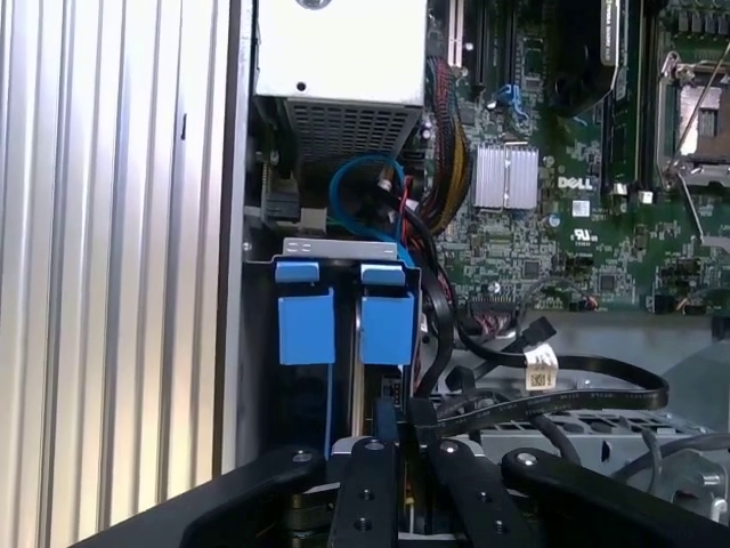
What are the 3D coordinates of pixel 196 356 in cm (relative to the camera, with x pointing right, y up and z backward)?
(-12.0, -5.5, -32.0)

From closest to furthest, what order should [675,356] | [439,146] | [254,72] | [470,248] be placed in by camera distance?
[254,72], [439,146], [470,248], [675,356]

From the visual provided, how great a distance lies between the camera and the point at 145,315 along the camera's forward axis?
1.040 feet

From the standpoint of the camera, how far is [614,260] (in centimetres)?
32.5

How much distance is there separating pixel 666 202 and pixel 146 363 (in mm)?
393

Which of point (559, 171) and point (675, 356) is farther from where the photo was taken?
point (675, 356)

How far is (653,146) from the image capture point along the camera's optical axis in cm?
32.2

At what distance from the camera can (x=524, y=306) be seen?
12.32 inches

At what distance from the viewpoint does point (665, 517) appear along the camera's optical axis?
82mm

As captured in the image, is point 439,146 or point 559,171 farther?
point 559,171

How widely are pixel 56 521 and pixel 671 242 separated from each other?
48.3 centimetres

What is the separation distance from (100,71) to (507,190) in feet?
0.975

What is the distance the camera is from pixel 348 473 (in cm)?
10.2

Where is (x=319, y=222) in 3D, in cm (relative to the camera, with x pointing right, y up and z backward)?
(-2.3, 2.9, -22.7)

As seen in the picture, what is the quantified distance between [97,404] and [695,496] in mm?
353

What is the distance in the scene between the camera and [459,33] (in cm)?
30.1

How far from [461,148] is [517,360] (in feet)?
0.477

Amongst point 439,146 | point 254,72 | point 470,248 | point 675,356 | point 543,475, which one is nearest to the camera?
point 543,475

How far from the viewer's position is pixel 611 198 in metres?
0.324

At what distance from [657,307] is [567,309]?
69 millimetres

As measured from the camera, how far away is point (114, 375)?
1.034ft

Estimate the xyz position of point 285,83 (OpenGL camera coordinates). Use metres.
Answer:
(-0.029, 0.070, -0.162)

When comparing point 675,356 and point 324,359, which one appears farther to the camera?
point 675,356
